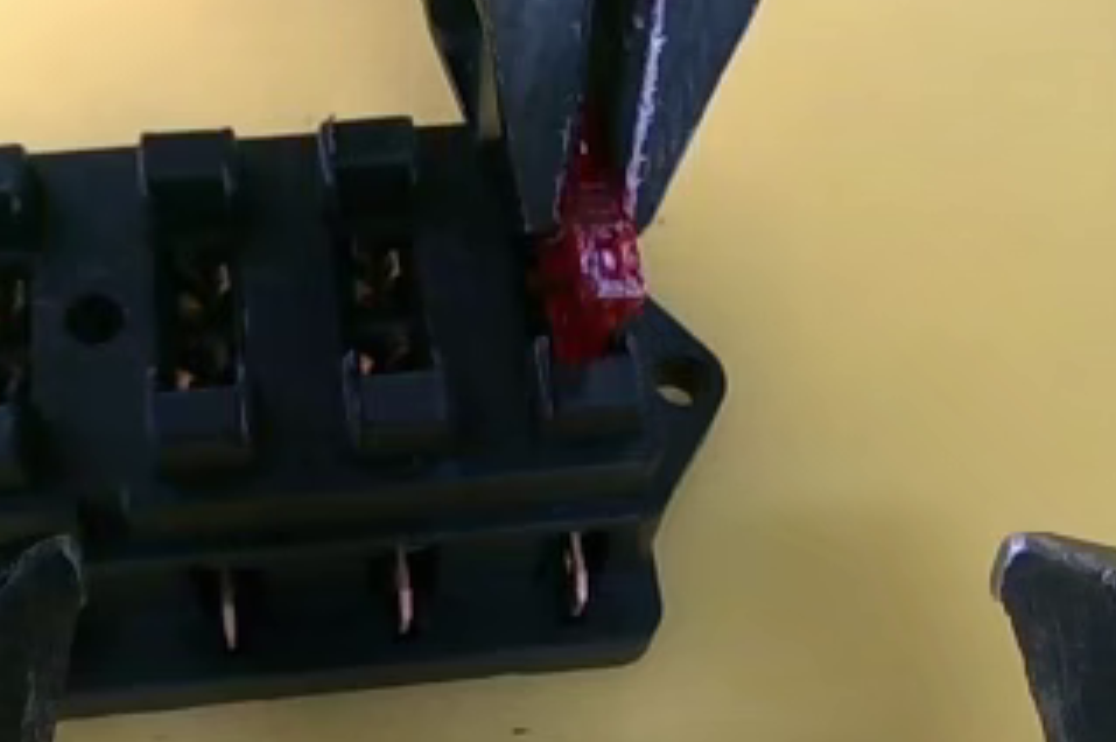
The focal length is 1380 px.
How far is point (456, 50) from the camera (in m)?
0.12
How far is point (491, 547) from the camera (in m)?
0.12
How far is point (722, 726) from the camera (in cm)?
12.4
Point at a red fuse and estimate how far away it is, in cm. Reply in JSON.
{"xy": [582, 274], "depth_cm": 10.3}
